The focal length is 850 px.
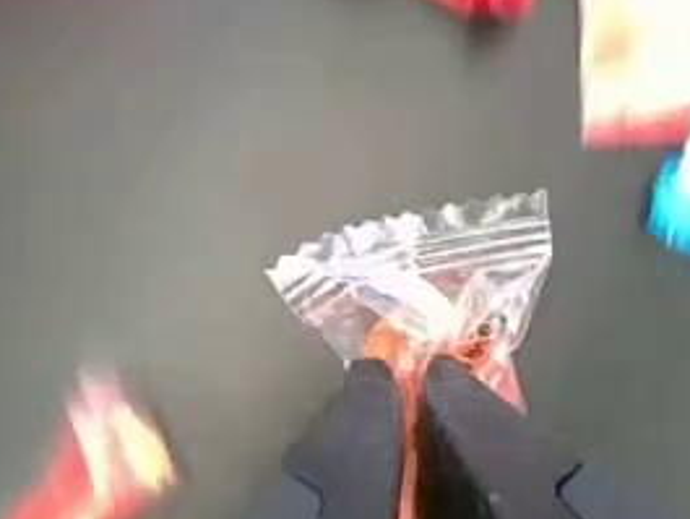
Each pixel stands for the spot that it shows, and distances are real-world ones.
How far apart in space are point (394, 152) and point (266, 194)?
0.117 ft

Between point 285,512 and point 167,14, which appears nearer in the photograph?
point 285,512

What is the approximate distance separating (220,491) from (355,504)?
0.480 feet

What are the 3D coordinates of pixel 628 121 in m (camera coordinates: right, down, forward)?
(0.075, -0.037, 0.229)

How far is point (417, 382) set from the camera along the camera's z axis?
0.316 ft

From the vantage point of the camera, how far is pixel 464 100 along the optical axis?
231mm

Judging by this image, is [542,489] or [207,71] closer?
[542,489]

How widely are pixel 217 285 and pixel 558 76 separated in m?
0.11

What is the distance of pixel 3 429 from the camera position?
0.675ft

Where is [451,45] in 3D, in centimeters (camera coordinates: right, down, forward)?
(2.9, -5.9, 23.4)

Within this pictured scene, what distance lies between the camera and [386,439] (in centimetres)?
7.9

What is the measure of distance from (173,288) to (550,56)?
0.12 m

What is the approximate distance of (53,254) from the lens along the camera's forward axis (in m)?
0.22

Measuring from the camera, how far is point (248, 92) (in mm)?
229

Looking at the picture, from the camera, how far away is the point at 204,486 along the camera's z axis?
205mm

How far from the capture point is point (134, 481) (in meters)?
0.20

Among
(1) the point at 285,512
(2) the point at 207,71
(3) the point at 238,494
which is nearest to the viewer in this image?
(1) the point at 285,512

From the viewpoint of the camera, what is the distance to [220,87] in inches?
9.02

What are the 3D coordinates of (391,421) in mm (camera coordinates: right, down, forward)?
(4, 16, 83)

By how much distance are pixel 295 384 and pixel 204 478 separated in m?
0.03

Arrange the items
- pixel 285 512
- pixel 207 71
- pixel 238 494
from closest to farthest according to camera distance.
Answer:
pixel 285 512 → pixel 238 494 → pixel 207 71

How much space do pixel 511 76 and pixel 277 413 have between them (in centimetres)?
11.0
